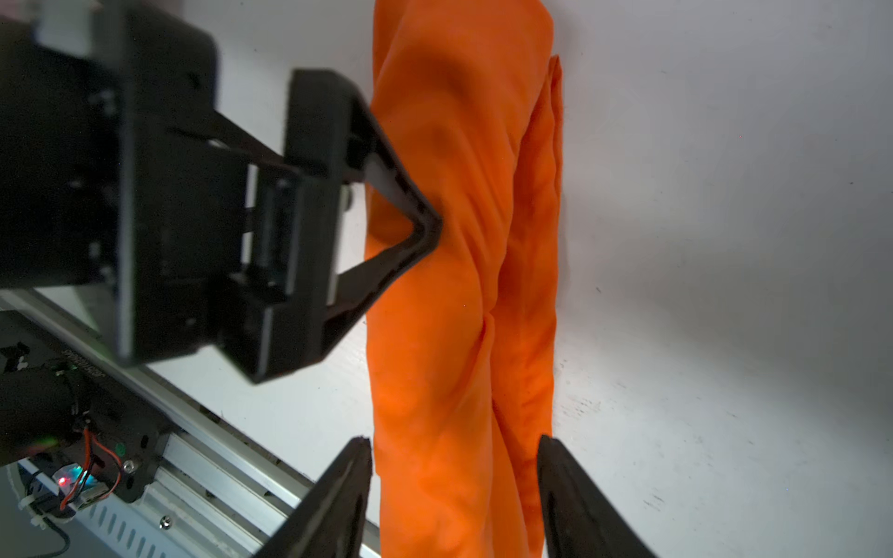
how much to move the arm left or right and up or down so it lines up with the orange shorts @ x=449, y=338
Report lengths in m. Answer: right by 0.001 meters, then up by 0.009 meters
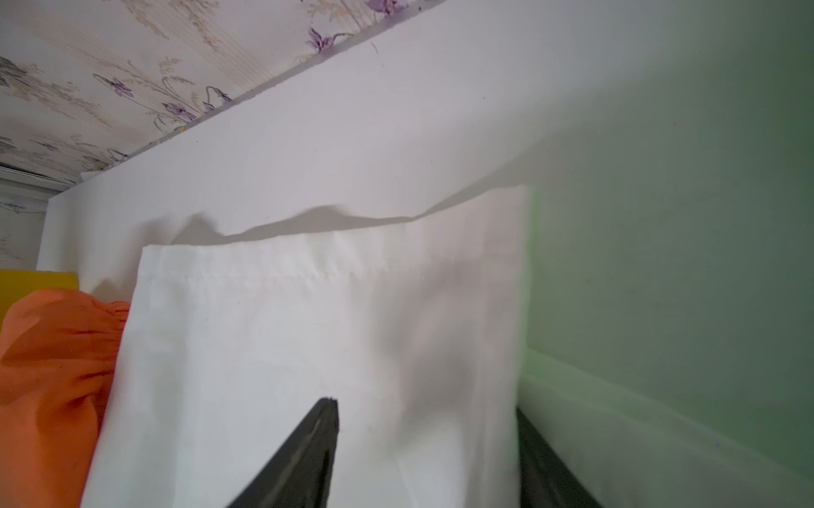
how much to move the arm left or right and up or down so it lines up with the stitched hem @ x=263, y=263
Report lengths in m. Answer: left by 0.080 meters, then up by 0.013 meters
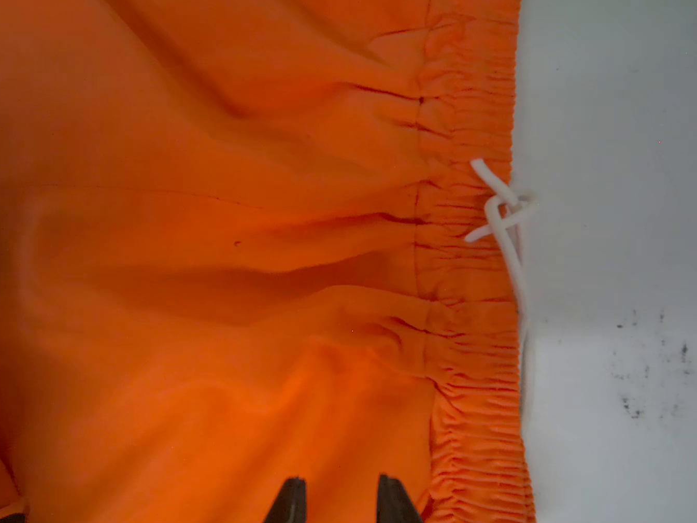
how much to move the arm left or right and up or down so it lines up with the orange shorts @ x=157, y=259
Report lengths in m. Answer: left by 0.087 meters, then up by 0.028 meters
